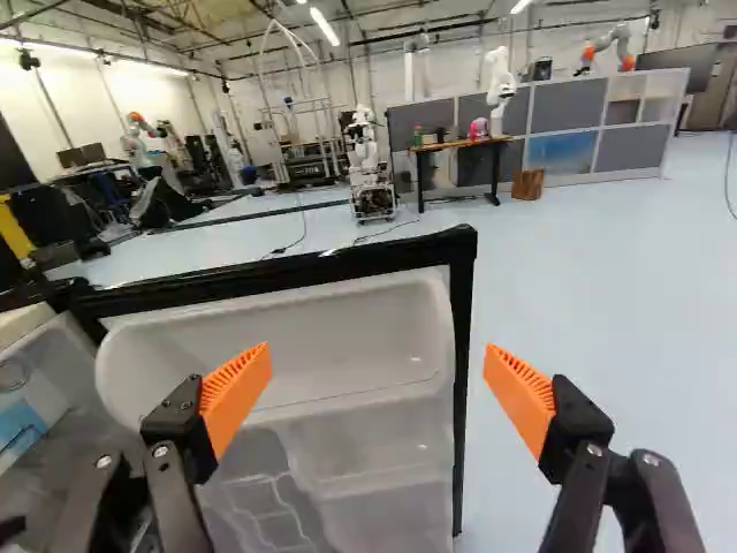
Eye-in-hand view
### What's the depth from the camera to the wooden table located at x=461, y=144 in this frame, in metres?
3.092 metres

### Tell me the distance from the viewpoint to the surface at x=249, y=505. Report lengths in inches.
15.9 inches

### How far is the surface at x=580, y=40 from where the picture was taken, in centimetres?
599.9 centimetres

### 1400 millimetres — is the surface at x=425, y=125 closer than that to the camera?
no

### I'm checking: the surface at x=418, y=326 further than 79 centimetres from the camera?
no

